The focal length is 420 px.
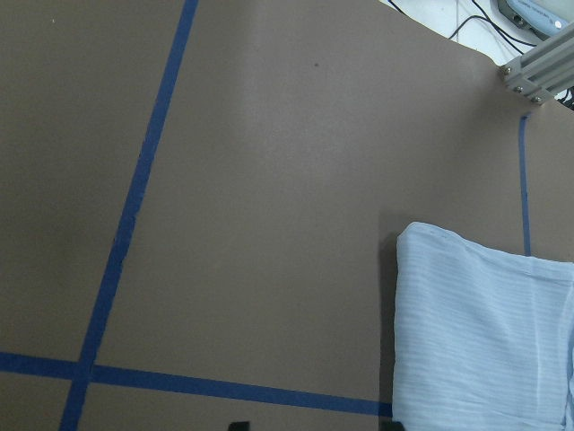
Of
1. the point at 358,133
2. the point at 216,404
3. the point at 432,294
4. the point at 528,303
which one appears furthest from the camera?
the point at 528,303

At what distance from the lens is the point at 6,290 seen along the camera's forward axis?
23.8 centimetres

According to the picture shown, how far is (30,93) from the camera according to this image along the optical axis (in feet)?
0.893

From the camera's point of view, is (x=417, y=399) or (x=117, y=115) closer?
(x=117, y=115)

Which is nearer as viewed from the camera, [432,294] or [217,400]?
[217,400]

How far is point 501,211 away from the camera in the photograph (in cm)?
44.4

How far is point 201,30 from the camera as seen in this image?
1.122 feet

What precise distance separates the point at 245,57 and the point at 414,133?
183 mm

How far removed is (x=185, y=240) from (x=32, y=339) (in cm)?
10.6

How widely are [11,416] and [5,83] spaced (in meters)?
0.201

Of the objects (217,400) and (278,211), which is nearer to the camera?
(217,400)

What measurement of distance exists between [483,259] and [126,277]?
0.325 metres

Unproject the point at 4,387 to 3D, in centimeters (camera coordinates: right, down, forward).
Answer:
(-15.5, 9.3, 22.6)

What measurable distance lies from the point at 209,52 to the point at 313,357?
0.833 ft

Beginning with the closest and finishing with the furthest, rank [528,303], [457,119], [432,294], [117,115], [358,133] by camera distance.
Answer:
1. [117,115]
2. [432,294]
3. [358,133]
4. [528,303]
5. [457,119]

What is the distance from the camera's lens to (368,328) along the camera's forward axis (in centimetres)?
33.6

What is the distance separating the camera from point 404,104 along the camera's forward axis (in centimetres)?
42.2

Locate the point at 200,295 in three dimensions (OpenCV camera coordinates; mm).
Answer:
(-59, 53, 285)

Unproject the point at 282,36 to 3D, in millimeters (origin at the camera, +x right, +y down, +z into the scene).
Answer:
(-5, -164, 377)

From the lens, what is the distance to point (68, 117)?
279mm

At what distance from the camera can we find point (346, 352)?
0.322 metres

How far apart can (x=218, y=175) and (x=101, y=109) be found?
92 millimetres

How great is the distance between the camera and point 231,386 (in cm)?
27.8
